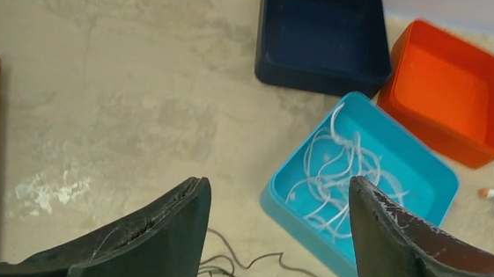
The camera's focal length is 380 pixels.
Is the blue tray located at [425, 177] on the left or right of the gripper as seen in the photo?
right
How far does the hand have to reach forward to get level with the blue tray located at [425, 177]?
212 mm
